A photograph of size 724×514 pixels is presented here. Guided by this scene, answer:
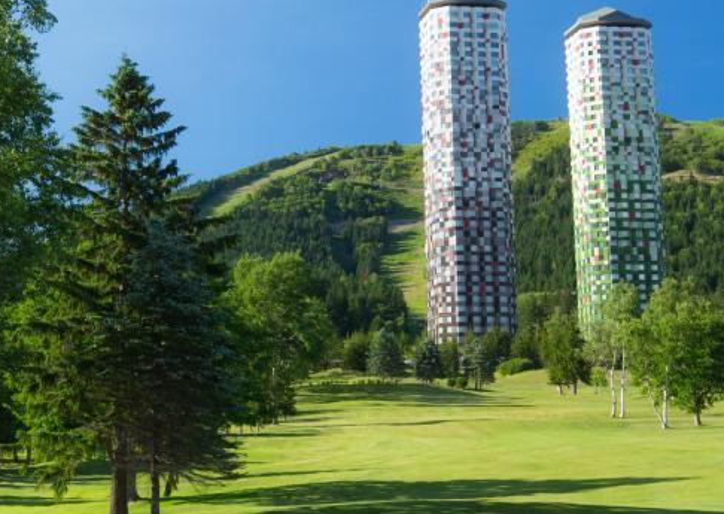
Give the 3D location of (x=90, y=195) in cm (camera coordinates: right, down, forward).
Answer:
(-893, -203, 3493)

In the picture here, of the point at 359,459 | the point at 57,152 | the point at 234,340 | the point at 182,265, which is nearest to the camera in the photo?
the point at 57,152

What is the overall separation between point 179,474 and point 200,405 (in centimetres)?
334

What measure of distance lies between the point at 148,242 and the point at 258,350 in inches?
933

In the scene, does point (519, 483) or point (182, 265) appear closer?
point (182, 265)

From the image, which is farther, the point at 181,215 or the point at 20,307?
the point at 181,215

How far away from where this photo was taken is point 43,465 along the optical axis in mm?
39268

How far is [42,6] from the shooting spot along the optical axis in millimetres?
30707

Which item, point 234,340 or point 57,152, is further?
point 234,340

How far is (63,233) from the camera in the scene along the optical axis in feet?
95.4

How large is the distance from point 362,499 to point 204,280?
1204 centimetres

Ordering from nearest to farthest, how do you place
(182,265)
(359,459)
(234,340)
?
(182,265), (234,340), (359,459)

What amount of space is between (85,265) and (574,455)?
36362 mm

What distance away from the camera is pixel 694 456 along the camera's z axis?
59.7 meters

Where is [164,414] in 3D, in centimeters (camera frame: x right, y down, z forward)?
(-602, 480, 3281)

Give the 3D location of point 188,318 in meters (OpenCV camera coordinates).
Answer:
(-5.38, 1.87, 33.12)

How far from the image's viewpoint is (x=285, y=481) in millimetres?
53451

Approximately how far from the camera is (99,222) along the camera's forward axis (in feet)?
122

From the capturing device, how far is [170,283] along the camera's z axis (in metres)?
33.2

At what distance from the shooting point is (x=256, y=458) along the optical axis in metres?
69.3

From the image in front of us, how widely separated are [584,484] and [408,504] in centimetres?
1077

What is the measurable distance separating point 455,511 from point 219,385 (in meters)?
10.1

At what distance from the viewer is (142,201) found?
38.5 m
